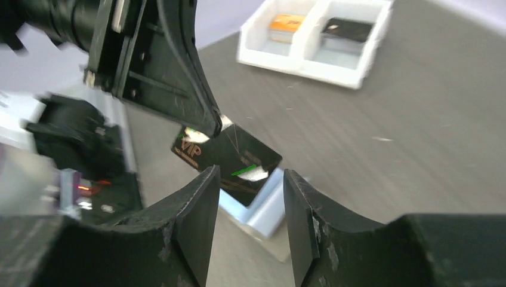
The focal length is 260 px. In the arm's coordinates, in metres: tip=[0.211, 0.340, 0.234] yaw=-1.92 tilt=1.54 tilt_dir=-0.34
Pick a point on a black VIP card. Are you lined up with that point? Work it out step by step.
Black VIP card: pixel (234, 150)
Where the gripper would land if lowered straight down: (281, 263)
Error right in the picture: about -0.019 m
Error up in the picture: about 0.046 m
Picture right, in the arm's axes = (cos(yaw), sin(yaw)) = (cos(-1.92), sin(-1.92)) = (-0.342, -0.940)
Picture up, in the arm's axes = (-sin(yaw), cos(yaw)) = (0.940, -0.342)
Move = error right * picture right + error up * picture up = -0.019 * (-0.342, -0.940) + 0.046 * (0.940, -0.342) = (0.050, 0.002) m
New position = tip + move = (0.211, 0.340) + (0.050, 0.002) = (0.261, 0.342) m
Distance to move = sqrt(0.050^2 + 0.002^2) = 0.050 m
Lined up (within 0.02 m)? 0.050 >= 0.02, so no
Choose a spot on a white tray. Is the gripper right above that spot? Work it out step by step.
White tray: pixel (299, 58)
Where the gripper would land if lowered straight down: (281, 263)
Error right in the picture: about 0.059 m
Error up in the picture: about 0.324 m
Picture right, in the arm's axes = (cos(yaw), sin(yaw)) = (cos(-1.92), sin(-1.92)) = (-0.342, -0.940)
Picture up, in the arm's axes = (-sin(yaw), cos(yaw)) = (0.940, -0.342)
Move = error right * picture right + error up * picture up = 0.059 * (-0.342, -0.940) + 0.324 * (0.940, -0.342) = (0.284, -0.166) m
New position = tip + move = (0.211, 0.340) + (0.284, -0.166) = (0.495, 0.174) m
Distance to move = sqrt(0.284^2 + (-0.166)^2) = 0.329 m
Lined up (within 0.02 m)? 0.329 >= 0.02, so no
